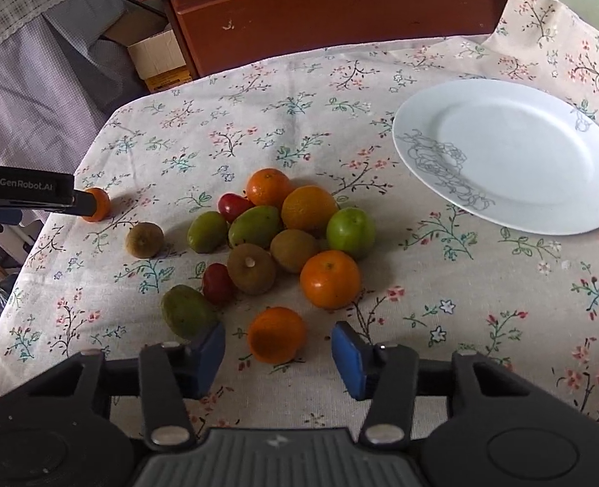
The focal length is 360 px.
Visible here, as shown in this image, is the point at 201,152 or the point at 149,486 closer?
the point at 149,486

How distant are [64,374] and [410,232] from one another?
0.668 feet

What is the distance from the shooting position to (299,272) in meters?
0.217

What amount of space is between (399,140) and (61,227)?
0.320 m

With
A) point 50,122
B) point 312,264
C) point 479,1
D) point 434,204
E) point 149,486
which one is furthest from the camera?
point 50,122

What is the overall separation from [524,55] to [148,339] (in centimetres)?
48.4

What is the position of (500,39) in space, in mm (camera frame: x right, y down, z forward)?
(258, -254, 357)

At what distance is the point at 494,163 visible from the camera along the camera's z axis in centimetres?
24.6

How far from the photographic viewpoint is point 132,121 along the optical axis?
416 mm

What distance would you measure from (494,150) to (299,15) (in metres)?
0.277

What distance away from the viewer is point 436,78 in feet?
1.100

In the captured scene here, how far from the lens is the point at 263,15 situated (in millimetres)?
375

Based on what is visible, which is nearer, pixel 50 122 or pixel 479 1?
pixel 479 1

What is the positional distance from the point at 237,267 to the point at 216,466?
0.161m

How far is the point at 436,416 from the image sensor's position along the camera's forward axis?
14.9cm

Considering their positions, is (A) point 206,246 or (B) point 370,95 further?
(B) point 370,95

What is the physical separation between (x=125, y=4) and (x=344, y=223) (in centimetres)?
71.7

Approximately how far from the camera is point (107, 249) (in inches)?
10.77

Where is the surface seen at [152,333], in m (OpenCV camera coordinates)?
(-0.093, 0.057, 0.214)

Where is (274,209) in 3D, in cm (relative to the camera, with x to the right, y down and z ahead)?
(-1.6, -2.2, 23.7)

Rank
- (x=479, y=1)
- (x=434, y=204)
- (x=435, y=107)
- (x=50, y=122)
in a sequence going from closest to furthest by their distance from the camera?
(x=434, y=204)
(x=435, y=107)
(x=479, y=1)
(x=50, y=122)

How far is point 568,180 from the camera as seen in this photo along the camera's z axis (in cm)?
22.3

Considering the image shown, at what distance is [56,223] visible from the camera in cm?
31.0
